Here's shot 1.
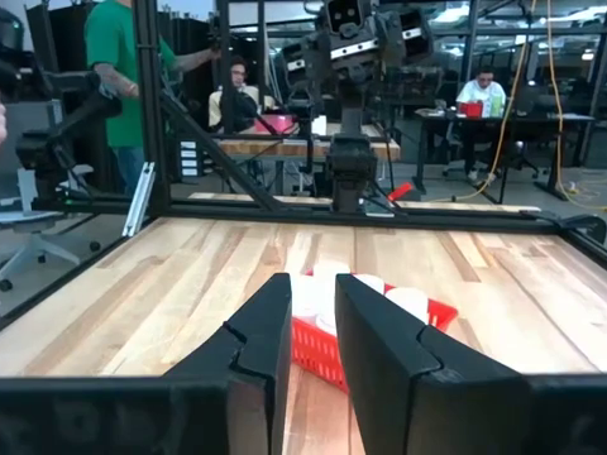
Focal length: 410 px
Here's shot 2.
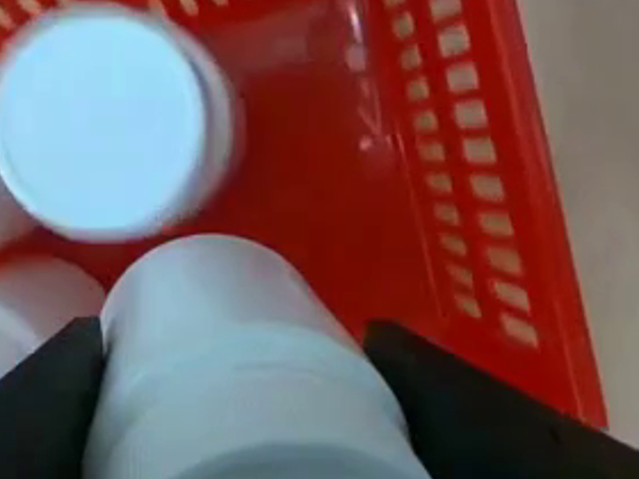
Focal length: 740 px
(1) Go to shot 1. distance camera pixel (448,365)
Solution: Approximately 6.3 centimeters.
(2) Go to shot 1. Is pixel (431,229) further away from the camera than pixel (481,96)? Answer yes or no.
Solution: no
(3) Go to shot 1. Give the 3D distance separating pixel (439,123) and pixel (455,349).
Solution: roughly 406.6 centimeters
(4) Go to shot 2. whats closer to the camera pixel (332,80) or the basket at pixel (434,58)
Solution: The basket at pixel (434,58) is in front.
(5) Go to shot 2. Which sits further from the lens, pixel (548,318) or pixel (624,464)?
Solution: Farther: pixel (548,318)
